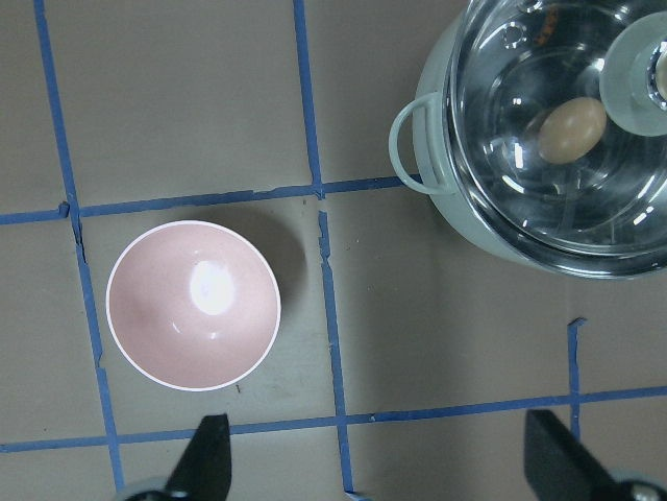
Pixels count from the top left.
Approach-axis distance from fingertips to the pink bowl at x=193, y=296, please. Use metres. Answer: 0.307 m
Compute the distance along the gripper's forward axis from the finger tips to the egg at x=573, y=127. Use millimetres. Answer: 240 mm
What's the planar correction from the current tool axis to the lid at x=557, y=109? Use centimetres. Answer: 16.8 cm to the right and 14.8 cm up
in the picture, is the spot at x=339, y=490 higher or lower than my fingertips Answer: Lower
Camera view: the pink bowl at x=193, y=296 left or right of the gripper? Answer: Left
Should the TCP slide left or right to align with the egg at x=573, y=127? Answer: Right
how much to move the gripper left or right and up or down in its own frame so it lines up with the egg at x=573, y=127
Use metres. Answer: 0.174 m to the right and 0.130 m up
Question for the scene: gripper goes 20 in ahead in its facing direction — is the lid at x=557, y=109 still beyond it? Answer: No
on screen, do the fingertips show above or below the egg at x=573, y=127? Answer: Below
